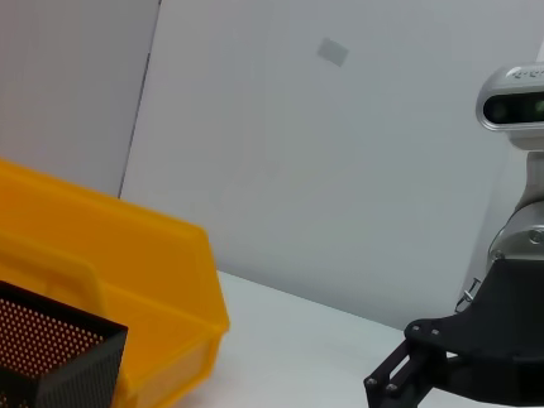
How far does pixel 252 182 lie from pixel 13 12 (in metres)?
0.328

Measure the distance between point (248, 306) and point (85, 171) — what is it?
0.216m

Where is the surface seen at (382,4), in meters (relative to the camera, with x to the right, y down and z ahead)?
(0.113, -0.204, 0.794)

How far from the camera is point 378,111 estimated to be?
0.811m

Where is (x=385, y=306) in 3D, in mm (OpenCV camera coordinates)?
(124, 113, 842)

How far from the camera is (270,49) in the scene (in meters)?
0.822

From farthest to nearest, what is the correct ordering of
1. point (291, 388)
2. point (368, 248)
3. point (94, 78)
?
point (368, 248), point (94, 78), point (291, 388)

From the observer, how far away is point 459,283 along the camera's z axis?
825 millimetres

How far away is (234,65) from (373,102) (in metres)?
0.154

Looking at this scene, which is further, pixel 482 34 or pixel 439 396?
pixel 482 34

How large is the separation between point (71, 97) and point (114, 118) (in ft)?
0.323

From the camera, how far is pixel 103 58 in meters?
0.754

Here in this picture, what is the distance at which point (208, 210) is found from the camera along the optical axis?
0.862 metres

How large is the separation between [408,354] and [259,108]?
1.506ft

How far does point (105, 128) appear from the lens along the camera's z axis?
80.1cm

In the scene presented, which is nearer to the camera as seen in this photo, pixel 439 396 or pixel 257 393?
pixel 257 393

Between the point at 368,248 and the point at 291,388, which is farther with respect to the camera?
the point at 368,248

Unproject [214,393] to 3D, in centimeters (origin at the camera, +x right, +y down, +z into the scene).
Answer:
(-4.2, 13.8, 55.6)

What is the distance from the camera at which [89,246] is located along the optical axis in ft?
1.774

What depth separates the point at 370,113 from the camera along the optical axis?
81.3cm

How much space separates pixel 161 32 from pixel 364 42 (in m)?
0.219

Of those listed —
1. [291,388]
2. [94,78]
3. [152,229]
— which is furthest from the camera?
[94,78]

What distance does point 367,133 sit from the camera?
32.16 inches
